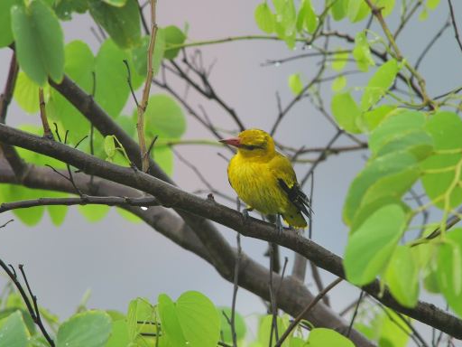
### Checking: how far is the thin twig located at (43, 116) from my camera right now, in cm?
Its depth is about 213.4 cm.

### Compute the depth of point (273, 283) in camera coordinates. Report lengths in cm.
It's 292.3 cm away.

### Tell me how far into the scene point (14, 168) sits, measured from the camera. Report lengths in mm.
Close to 2998 mm.

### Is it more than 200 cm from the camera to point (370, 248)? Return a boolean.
false

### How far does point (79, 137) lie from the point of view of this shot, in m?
The camera is 2.865 m from point (79, 137).

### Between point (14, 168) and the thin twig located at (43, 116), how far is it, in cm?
My estimate is 89.7 cm.

